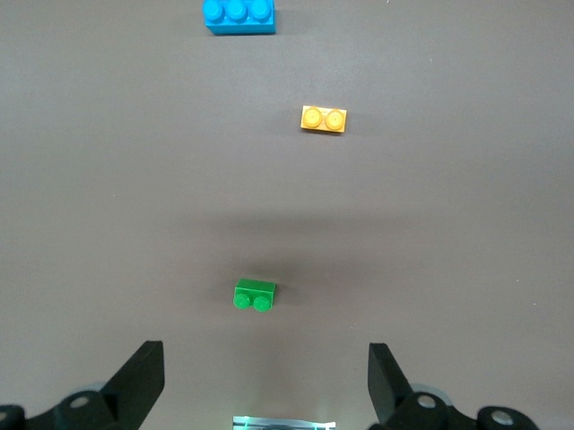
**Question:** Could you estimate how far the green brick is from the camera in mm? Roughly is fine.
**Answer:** ~558 mm

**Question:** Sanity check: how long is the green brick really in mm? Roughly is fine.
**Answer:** ~62 mm

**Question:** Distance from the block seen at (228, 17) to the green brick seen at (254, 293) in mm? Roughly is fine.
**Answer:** ~403 mm

